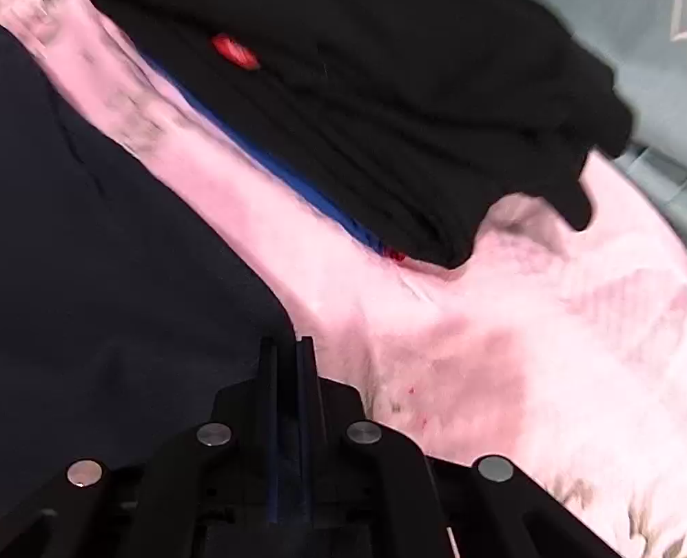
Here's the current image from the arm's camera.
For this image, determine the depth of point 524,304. 0.208 m
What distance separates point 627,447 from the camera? 0.201 m
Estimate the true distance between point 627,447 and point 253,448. 0.238 m
